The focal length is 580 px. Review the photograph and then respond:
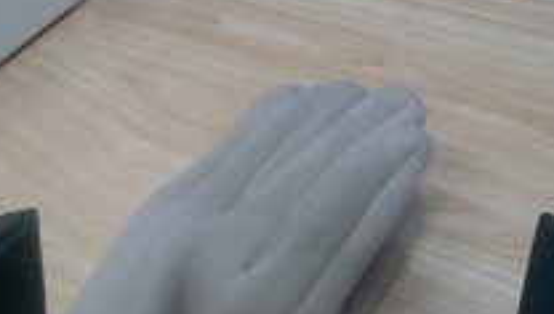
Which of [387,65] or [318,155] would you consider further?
[387,65]

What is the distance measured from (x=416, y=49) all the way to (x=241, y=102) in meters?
0.088

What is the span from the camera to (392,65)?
0.934 feet

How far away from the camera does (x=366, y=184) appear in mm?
194

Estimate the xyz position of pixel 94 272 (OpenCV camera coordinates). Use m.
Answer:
(-0.067, 0.043, 0.205)

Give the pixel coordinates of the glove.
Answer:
[246,243]

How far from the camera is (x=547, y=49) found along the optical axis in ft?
0.912

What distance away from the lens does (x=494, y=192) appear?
0.740 feet

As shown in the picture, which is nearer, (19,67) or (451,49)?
(451,49)

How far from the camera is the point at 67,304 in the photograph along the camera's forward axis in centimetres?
21.2

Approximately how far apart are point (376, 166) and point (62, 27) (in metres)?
0.236

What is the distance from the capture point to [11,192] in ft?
0.844

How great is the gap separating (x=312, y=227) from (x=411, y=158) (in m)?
0.041

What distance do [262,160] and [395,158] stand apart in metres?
0.049

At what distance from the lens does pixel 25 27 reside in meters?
0.333

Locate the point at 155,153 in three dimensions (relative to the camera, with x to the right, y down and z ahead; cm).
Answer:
(-5.6, -0.2, 26.4)

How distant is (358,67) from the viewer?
286 mm

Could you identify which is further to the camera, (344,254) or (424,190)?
(424,190)
